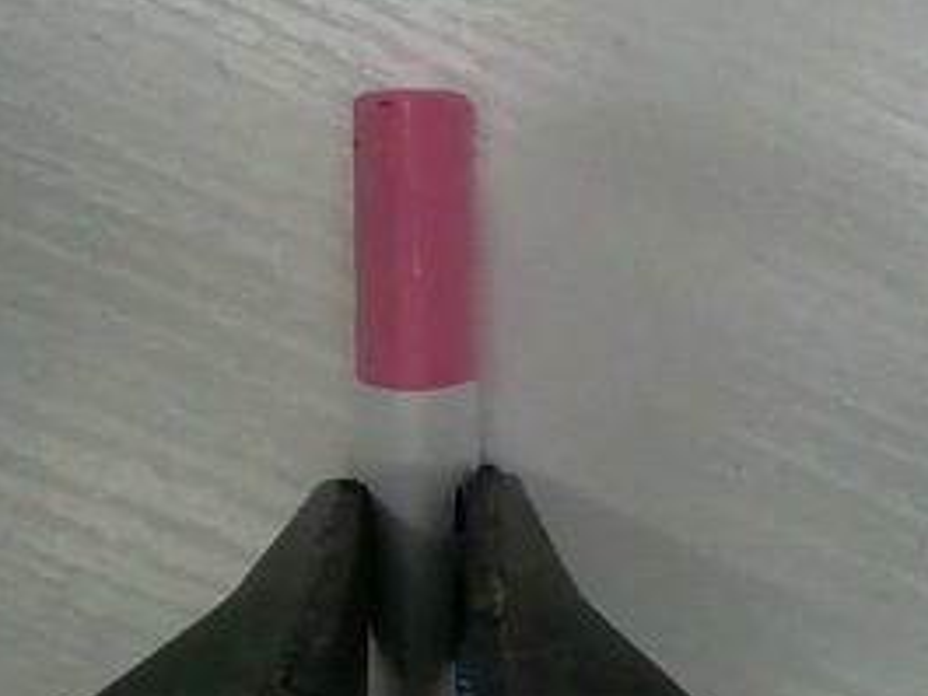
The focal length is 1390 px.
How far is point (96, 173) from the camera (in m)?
0.15
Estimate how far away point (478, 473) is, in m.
0.14
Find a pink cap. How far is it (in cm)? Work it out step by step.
Location: (414, 229)
Edge pixels: (416, 92), (416, 389)
Size in pixels = 389 - 92 = 297 px
True size ≈ 3.0 cm
Depth = focal length × true size / size in pixels = 1390 × 3.0 / 297 = 14.0 cm
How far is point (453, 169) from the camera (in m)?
0.14
